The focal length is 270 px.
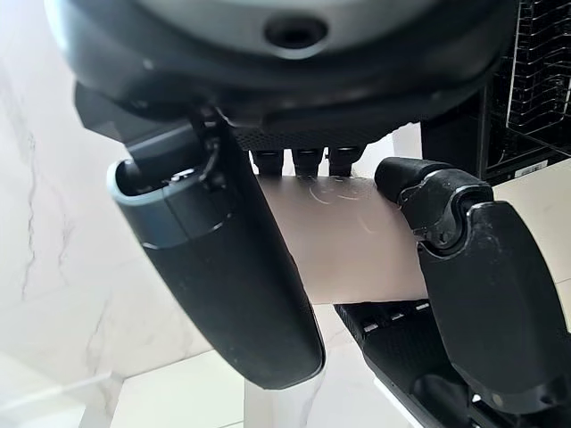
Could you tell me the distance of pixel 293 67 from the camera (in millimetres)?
46

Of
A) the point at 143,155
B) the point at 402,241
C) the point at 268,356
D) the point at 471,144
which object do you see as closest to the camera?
the point at 143,155

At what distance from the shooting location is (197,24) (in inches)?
1.66

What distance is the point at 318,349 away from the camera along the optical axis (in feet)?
0.293

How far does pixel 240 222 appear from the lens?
0.206 feet

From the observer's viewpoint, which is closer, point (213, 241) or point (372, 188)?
point (213, 241)

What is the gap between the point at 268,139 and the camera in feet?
0.247

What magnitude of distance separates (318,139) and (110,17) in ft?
0.162

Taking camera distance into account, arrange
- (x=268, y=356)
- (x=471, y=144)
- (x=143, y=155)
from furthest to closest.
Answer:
(x=471, y=144) → (x=268, y=356) → (x=143, y=155)

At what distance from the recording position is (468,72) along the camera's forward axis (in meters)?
0.049

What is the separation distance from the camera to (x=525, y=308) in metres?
0.088

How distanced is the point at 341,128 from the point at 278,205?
0.060 metres

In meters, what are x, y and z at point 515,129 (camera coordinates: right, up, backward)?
(0.382, 0.155, -0.442)

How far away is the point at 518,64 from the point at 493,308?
18.73 inches

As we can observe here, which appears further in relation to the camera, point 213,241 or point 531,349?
point 531,349

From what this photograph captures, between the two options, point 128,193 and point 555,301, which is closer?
point 128,193

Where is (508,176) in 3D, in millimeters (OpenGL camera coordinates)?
(414, 86, -494)

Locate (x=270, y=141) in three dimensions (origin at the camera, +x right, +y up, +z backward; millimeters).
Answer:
(-4, 24, -77)

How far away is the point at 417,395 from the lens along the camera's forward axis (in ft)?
0.396

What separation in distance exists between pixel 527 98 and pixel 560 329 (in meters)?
0.491

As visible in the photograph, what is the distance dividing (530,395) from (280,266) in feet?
0.312

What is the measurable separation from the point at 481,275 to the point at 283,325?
0.220ft

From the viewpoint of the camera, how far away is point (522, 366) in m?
0.089
